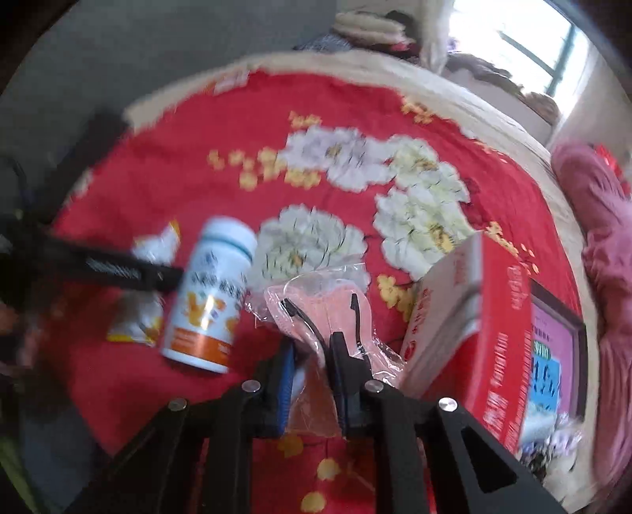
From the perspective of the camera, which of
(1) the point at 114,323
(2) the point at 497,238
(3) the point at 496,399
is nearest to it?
(3) the point at 496,399

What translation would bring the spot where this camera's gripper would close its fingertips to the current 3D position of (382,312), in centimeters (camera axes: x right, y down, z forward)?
(5.5, -0.7, 6.2)

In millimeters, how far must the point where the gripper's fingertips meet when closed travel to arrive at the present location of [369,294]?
84

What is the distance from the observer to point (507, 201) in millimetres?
322

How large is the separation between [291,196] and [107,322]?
0.22 metres

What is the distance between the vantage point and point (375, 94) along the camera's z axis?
410mm

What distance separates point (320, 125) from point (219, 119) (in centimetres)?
17.3

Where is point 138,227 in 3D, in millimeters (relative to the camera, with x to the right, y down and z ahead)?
(-181, -51, 200)

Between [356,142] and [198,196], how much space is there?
0.792 feet

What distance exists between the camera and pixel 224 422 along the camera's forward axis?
5.7 cm

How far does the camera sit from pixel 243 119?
33.1 centimetres

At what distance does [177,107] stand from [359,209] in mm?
465

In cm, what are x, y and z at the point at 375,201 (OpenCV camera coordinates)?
(6.8, -8.4, 25.5)

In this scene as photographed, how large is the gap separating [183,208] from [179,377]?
0.17 meters

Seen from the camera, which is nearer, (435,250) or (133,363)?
(133,363)

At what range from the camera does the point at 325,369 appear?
4.07 inches

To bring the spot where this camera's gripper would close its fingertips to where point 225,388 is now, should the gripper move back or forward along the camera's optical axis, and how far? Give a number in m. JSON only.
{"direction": "forward", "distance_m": 0.020}

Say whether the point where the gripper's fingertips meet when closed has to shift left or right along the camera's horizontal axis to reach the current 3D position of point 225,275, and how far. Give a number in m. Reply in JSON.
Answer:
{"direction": "left", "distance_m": 0.061}

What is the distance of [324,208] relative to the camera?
239 millimetres

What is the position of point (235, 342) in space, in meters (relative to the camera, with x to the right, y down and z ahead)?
(-0.057, 0.049, 0.167)

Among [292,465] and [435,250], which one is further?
[435,250]

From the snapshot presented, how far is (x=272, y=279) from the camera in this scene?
0.20m

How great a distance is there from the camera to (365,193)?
0.854 feet

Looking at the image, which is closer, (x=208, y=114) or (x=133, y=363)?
(x=133, y=363)

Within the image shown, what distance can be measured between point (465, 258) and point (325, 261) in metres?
0.11

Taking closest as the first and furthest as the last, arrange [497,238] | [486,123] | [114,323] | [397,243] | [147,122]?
[114,323]
[397,243]
[497,238]
[147,122]
[486,123]

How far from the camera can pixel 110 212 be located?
0.21 m
